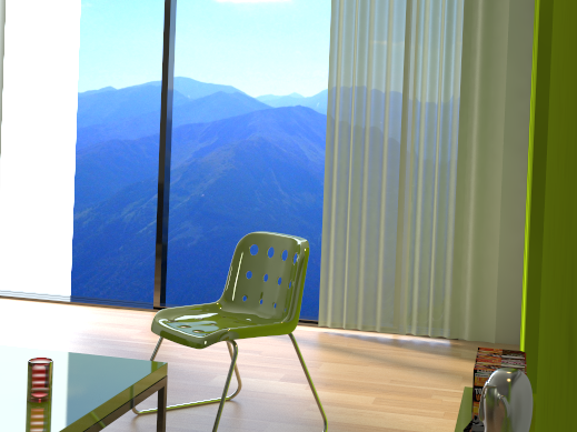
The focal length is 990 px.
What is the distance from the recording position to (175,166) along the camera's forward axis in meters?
12.4

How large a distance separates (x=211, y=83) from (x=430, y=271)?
23.2 ft

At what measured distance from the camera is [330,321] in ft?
19.2

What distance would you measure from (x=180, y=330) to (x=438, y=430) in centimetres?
114

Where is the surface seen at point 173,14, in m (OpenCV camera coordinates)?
(-0.73, -1.28, 6.19)

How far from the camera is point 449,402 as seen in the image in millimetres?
4486

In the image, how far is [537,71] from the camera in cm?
322

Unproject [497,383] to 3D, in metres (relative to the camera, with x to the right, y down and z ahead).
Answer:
(0.46, 0.37, 2.23)

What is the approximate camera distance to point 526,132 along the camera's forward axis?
5.66 metres

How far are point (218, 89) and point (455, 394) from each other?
27.0 ft

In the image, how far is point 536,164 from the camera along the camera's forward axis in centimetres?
324

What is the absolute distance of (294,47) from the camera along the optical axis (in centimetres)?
1218

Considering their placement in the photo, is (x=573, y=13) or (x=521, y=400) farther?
(x=521, y=400)

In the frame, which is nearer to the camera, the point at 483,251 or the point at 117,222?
the point at 483,251

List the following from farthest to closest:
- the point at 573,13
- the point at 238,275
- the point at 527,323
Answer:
the point at 238,275, the point at 527,323, the point at 573,13

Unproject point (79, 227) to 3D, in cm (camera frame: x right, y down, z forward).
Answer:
(-259, 14, 1216)

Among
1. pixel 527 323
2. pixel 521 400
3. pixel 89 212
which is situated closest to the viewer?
pixel 521 400

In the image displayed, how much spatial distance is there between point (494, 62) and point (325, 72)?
6698 mm

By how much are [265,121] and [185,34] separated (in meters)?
1.49

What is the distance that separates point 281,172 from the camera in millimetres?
12332

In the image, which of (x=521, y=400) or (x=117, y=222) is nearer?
(x=521, y=400)

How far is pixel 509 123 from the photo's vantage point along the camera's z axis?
568 centimetres

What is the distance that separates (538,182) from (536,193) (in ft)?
0.12
